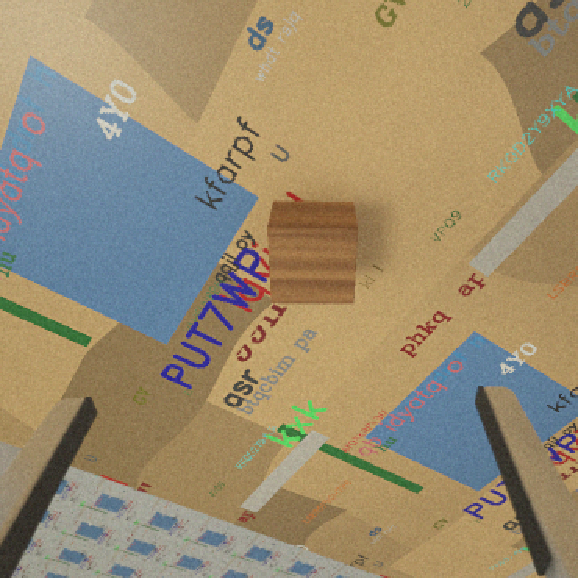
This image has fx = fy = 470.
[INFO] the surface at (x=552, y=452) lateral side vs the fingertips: right
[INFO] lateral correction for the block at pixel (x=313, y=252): right 0.004 m
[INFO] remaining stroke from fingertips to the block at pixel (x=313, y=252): 0.076 m
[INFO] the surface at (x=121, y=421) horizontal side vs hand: left
